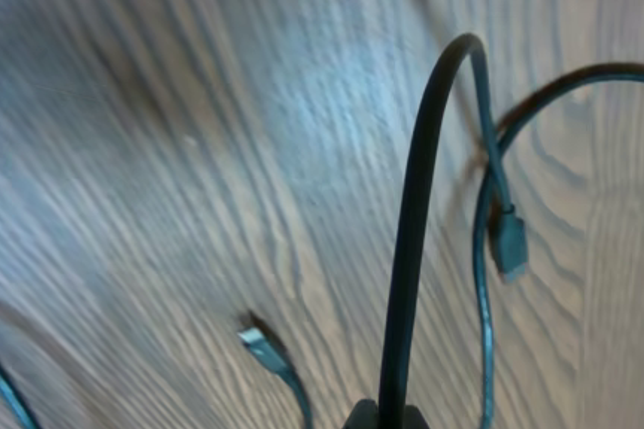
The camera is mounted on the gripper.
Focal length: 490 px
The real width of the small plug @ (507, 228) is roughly 0.016 meters.
